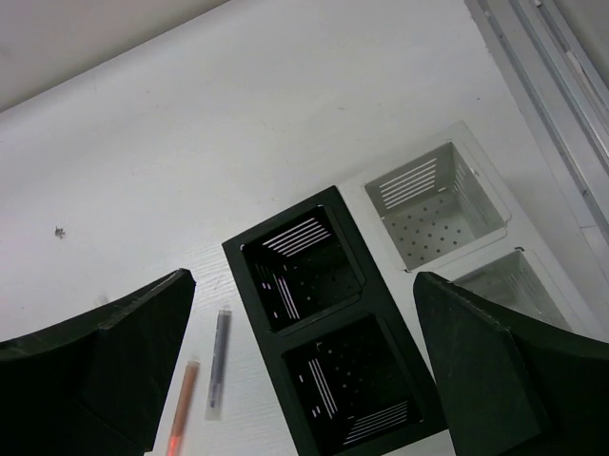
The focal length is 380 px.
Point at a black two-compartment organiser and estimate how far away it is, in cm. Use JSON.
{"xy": [354, 384], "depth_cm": 35.9}
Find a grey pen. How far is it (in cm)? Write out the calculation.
Pixel: (214, 394)
Edges: (212, 419), (224, 310)
Span in pixels = sqrt((224 - 212)**2 + (419 - 310)**2) = 110 px
Physical span ~ 11.9 cm
Depth = focal length * physical span / span in pixels = 380 * 11.9 / 110 = 41.1 cm
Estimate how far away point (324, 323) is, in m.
0.274
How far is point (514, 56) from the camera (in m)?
0.425
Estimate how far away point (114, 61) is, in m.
0.585
